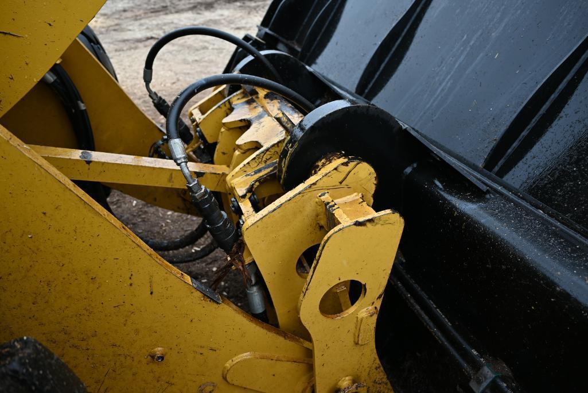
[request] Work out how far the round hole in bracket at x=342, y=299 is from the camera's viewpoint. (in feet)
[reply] 4.9
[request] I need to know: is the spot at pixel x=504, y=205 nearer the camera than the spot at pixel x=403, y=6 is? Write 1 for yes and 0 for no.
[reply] 1
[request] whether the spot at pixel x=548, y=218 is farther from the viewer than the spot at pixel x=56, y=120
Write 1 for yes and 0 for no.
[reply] 0
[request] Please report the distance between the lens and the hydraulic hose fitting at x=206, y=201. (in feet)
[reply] 4.5
